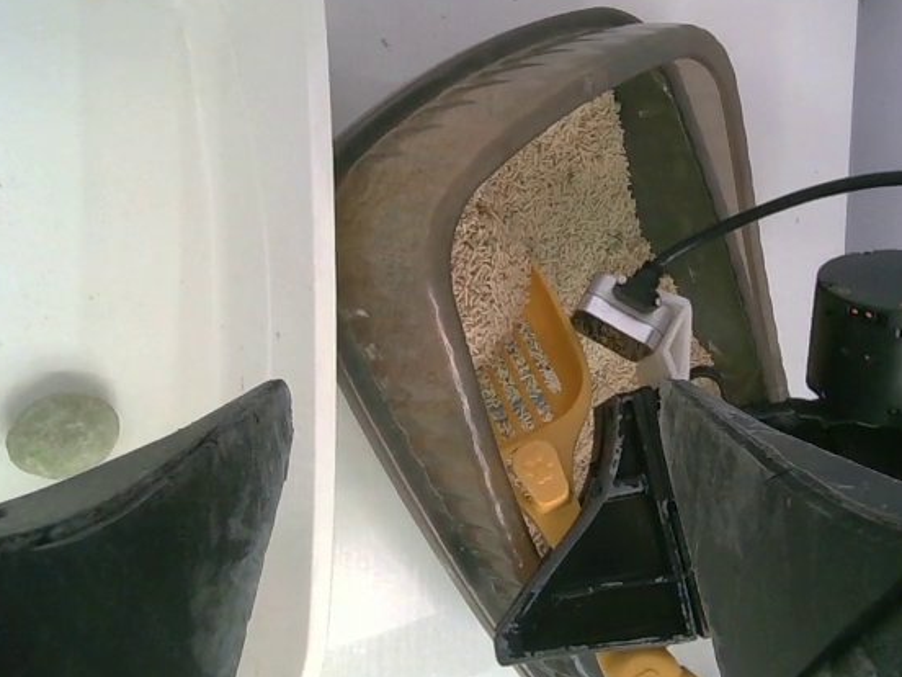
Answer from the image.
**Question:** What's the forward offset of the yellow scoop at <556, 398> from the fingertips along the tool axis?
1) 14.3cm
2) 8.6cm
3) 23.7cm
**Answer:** 2

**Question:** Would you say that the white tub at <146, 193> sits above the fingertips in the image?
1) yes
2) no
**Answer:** 1

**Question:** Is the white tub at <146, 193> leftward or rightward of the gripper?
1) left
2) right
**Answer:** 1

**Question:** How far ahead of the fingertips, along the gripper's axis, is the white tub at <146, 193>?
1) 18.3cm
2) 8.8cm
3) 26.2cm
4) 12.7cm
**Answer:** 4

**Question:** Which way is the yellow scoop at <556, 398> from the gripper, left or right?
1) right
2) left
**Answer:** 1

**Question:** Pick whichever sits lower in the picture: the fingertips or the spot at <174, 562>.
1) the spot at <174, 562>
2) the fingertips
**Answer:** 1

